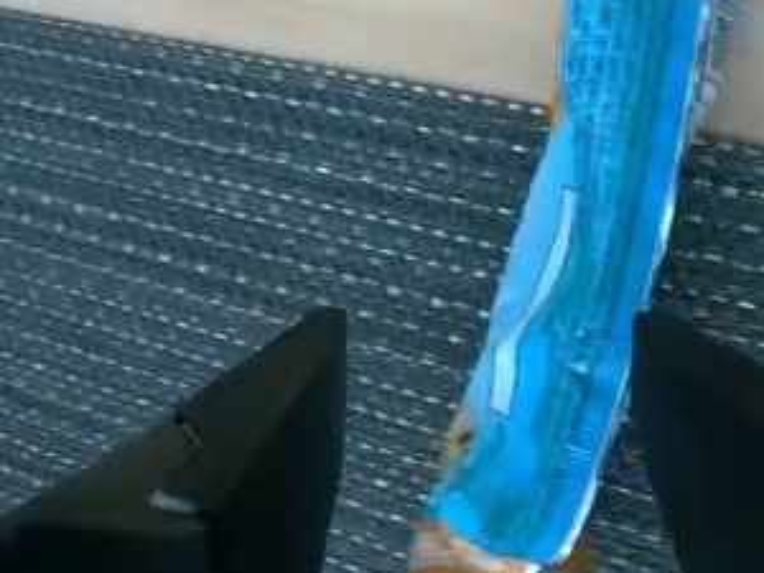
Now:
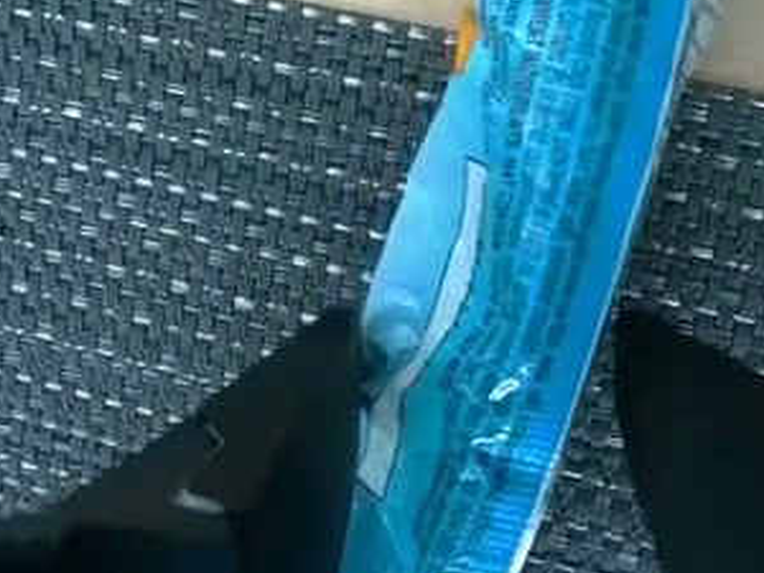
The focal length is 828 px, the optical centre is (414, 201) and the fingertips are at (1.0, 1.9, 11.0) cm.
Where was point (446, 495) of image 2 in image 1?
[553, 403]
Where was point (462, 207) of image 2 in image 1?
[559, 219]
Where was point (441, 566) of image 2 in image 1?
[553, 451]
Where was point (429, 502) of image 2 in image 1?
[541, 410]
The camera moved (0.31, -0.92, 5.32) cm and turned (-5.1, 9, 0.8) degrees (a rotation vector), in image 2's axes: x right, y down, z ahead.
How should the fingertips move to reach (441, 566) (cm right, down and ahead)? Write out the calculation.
Same point in image 1: (553, 451)
Lens distortion: small
Without the rotation = (553, 451) rotated by (5.1, -9, -0.8) degrees = (423, 369)
Parallax in y = 369 - 566 = -197 px
Pixels from centre = 369 - 201 = 168 px
Depth = (focal length * move down - pixels from centre * move ahead) / parallax = (828 * (-0.92) - 168 * 5.32) / (-197) = (-761.76 - 893.76) / (-197) = -1655.52 / (-197) = 8.4 cm
Right of the camera = (x - centre x) * depth / focal length = (441 - 414) * 8.4 / 828 = 0.3 cm
Down from the camera = (y - centre y) * depth / focal length = (566 - 201) * 8.4 / 828 = 3.7 cm
From the fingertips = (right, down, depth) - fingertips = (0.3, 3.7, 8.4) - (1.0, 1.9, 11.0) = (-0.7, 1.8, -2.6) cm
Between the fingers? maybe
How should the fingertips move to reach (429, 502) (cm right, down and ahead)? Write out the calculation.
Same point in image 1: (541, 410)
Lens distortion: small
Without the rotation = (541, 410) rotated by (5.1, -9, -0.8) degrees = (411, 330)
Parallax in y = 330 - 502 = -172 px
Pixels from centre = 330 - 201 = 129 px
Depth = (focal length * move down - pixels from centre * move ahead) / parallax = (828 * (-0.92) - 129 * 5.32) / (-172) = (-761.76 - 686.28) / (-172) = -1448.04 / (-172) = 8.4 cm
Right of the camera = (x - centre x) * depth / focal length = (429 - 414) * 8.4 / 828 = 0.2 cm
Down from the camera = (y - centre y) * depth / focal length = (502 - 201) * 8.4 / 828 = 3.1 cm
From the fingertips = (right, down, depth) - fingertips = (0.2, 3.1, 8.4) - (1.0, 1.9, 11.0) = (-0.8, 1.2, -2.6) cm
Between the fingers? maybe
